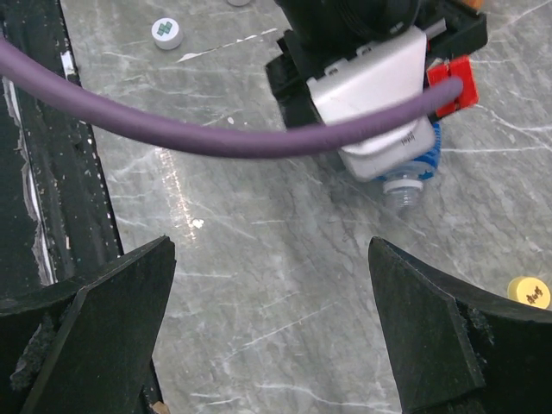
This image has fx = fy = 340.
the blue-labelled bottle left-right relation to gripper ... right
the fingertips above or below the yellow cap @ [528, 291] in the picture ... above
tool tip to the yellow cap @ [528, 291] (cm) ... 26.1
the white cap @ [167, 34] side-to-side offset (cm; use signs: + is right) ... -11.5
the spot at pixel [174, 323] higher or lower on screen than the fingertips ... lower
